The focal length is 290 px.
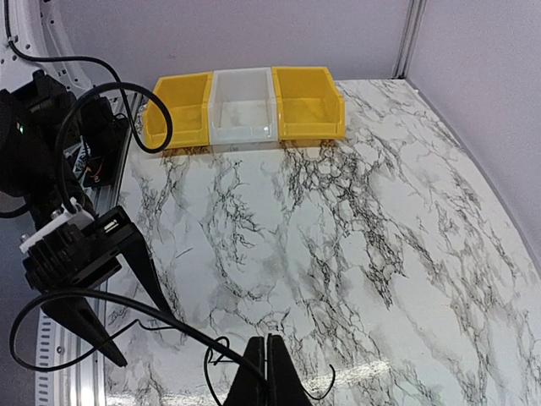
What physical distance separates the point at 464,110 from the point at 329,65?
14.64 inches

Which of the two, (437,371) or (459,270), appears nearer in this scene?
(437,371)

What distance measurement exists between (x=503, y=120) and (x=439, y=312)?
39.3 cm

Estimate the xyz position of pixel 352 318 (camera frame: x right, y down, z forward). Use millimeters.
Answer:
(113, 150, 340)

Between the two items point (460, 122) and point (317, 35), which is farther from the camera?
point (317, 35)

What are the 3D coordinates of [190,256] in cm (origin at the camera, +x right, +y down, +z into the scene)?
(-10.3, 7.9, 39.9)

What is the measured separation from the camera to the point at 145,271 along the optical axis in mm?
204

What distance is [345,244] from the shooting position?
406 mm

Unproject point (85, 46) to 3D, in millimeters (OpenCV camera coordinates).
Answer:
(-433, -374, 551)

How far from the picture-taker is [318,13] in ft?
1.95

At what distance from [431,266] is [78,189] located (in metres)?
0.45

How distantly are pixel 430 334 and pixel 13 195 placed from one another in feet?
1.57

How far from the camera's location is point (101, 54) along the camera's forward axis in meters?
0.58

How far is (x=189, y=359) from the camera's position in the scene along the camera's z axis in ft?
1.03

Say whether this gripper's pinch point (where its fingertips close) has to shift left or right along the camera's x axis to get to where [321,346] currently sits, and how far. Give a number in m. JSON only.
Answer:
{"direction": "right", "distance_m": 0.069}

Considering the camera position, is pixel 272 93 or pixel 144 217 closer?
pixel 144 217

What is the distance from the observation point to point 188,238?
0.42m

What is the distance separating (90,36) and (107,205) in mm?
433

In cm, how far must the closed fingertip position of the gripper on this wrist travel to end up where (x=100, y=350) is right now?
16.4

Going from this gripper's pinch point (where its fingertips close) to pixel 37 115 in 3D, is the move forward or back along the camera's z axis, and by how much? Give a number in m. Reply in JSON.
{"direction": "forward", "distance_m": 0.108}

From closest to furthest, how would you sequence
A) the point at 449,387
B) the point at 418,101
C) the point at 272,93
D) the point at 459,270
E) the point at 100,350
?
the point at 100,350, the point at 449,387, the point at 459,270, the point at 272,93, the point at 418,101

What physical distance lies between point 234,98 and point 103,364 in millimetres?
558

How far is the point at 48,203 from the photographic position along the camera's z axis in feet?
0.64

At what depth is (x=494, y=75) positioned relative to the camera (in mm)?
412

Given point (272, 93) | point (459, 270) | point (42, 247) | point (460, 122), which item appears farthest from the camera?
point (460, 122)

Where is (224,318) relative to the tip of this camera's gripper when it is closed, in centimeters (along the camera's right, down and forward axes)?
(-5.1, 9.6, 25.2)

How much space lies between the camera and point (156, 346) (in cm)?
32.1
